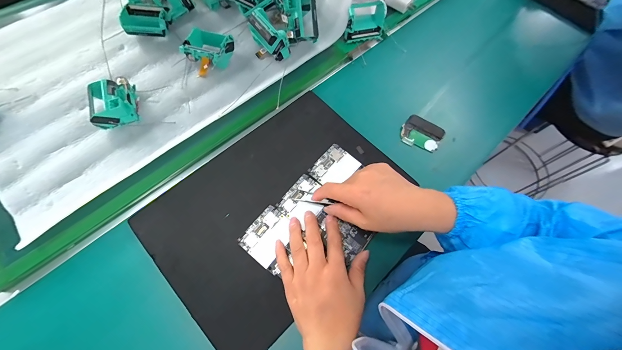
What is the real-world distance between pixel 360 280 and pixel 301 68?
35.2 cm

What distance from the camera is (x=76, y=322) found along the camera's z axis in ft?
1.75

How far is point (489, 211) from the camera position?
0.30 meters

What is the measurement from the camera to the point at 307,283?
0.30m

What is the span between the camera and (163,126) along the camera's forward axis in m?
0.40

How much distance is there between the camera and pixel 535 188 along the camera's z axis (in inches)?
48.21

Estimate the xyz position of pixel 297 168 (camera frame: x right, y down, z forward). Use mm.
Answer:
(-22, -10, 416)

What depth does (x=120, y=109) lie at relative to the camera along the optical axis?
0.38m

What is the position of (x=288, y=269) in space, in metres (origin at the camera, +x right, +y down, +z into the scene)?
(-0.027, 0.114, 0.318)

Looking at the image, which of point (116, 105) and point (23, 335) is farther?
point (23, 335)

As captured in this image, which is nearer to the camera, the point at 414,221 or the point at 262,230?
the point at 414,221

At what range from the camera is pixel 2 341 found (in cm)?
42.0

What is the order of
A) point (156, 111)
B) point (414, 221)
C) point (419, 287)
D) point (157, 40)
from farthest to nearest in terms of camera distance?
1. point (157, 40)
2. point (156, 111)
3. point (414, 221)
4. point (419, 287)

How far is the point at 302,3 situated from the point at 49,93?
43.6 cm

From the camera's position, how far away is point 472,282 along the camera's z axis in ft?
0.78

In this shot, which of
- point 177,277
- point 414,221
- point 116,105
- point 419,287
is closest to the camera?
point 419,287

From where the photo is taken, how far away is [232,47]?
0.46 meters

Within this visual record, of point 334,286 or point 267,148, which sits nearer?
point 334,286

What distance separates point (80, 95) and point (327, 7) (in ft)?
1.47

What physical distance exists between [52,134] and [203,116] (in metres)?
0.22

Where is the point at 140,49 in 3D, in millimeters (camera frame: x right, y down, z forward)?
(-305, -224, 472)

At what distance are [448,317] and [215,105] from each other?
0.41 m

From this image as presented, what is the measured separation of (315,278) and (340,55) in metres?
0.40
